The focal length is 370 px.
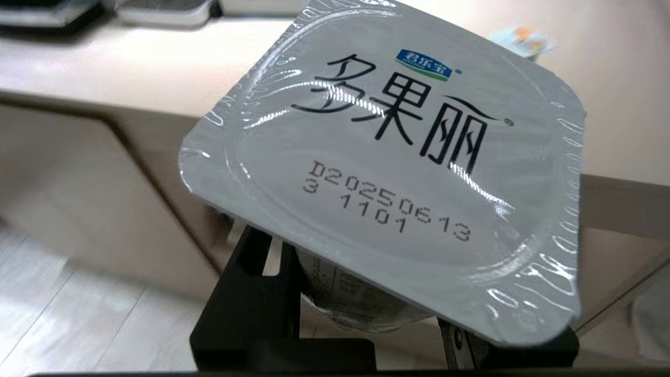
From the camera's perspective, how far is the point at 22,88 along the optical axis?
61.0 cm

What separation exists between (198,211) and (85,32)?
16.86 inches

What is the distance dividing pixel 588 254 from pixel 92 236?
3.838ft

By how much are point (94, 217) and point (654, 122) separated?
1.071 m

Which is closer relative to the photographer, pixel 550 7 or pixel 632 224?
pixel 632 224

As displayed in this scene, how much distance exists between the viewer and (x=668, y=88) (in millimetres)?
476

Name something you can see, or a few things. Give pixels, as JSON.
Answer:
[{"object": "small sealed cup", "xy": [385, 148]}]

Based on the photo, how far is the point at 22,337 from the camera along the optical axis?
130.2 centimetres

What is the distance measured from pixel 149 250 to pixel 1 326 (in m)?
0.887

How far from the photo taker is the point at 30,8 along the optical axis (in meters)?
0.682

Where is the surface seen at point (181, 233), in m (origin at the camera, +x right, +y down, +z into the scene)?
(-0.341, 0.099, 0.818)

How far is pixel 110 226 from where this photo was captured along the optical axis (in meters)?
0.901

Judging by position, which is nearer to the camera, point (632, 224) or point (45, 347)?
point (632, 224)

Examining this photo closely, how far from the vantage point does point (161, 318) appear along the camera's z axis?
1.281 m

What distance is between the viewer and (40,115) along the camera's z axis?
59.7cm

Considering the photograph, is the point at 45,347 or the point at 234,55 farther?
the point at 45,347

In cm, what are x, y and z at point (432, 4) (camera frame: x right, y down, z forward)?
(18.2, -34.3, 68.3)

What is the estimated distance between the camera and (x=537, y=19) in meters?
0.617
